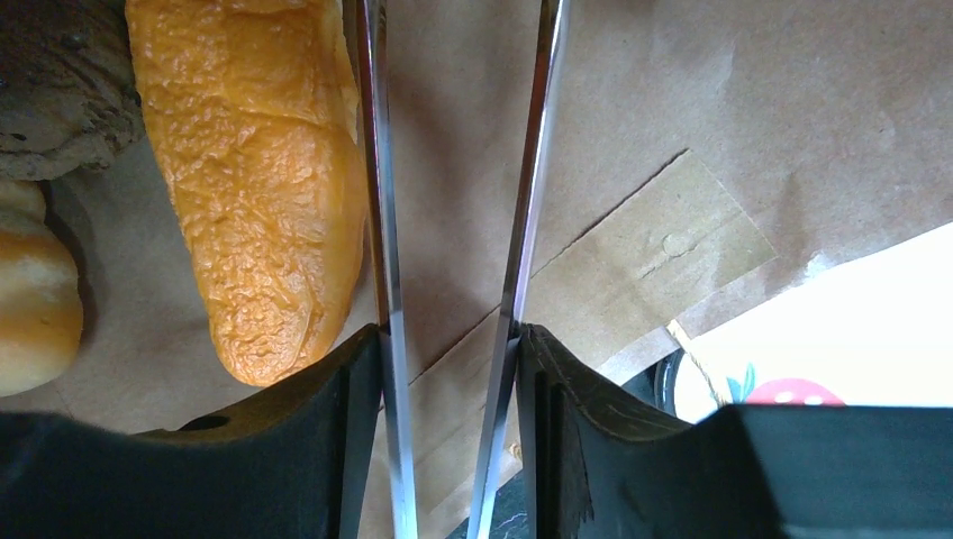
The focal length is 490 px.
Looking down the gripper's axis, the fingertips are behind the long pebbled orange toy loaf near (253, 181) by 3.2 cm.
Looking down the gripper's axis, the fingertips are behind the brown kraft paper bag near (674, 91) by 7.2 cm.
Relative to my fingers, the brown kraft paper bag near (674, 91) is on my right.
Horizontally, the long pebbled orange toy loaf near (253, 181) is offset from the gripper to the left.
